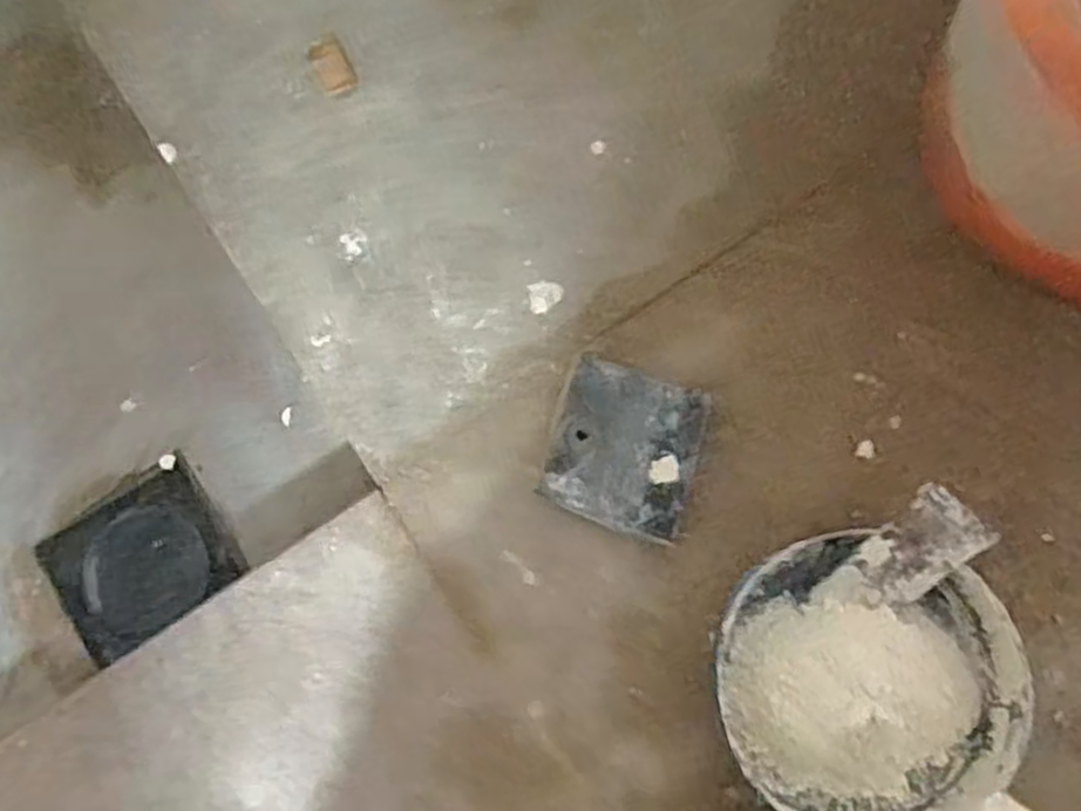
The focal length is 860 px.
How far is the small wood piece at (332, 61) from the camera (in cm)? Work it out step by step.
Edges: (318, 40), (345, 93)
Real span ≈ 3.3 cm
Span in the image = sqrt((345 - 318)^2 + (93 - 40)^2) = 59 px
Distance = focal length * real span / span in the image = 860 * 3.3 / 59 = 48.1 cm
